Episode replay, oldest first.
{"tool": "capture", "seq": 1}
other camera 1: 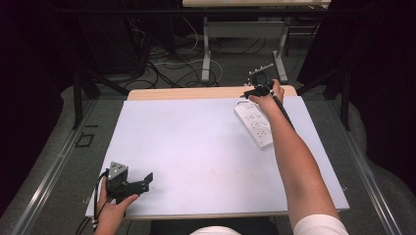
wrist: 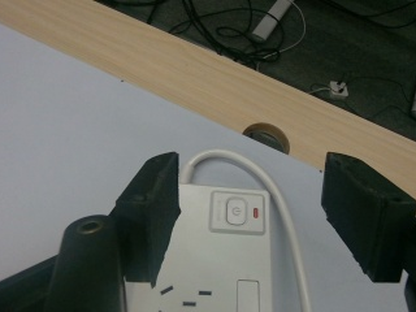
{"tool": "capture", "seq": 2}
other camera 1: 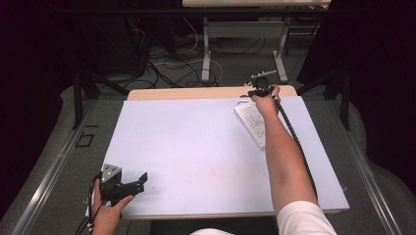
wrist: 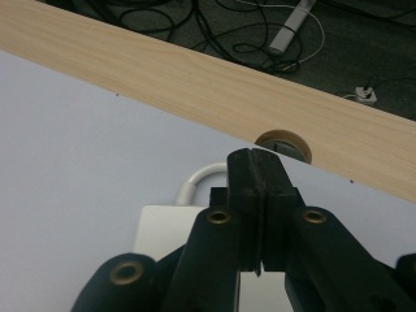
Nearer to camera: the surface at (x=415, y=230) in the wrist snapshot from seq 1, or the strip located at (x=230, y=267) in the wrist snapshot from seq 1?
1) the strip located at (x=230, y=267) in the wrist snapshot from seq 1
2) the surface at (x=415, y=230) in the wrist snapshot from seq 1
2

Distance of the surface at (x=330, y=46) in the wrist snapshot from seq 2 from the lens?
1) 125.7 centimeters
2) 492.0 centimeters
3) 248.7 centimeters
1

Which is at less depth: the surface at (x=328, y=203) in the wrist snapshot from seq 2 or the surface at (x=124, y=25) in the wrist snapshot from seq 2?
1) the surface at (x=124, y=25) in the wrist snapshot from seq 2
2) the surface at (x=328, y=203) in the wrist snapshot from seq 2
2

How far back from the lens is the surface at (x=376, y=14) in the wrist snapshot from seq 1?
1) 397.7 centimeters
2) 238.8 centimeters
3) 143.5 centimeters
3

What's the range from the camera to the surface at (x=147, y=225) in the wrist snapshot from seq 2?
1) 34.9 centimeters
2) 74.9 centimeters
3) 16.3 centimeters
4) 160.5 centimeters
3

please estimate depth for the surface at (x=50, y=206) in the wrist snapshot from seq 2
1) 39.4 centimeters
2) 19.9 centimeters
2

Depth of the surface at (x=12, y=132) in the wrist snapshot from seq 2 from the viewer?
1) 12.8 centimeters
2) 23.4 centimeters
2

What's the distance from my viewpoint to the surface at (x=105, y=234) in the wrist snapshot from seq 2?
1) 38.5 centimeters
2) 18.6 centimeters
2

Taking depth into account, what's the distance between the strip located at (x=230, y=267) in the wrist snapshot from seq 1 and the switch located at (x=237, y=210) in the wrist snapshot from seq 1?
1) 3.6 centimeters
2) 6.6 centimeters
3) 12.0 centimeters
1

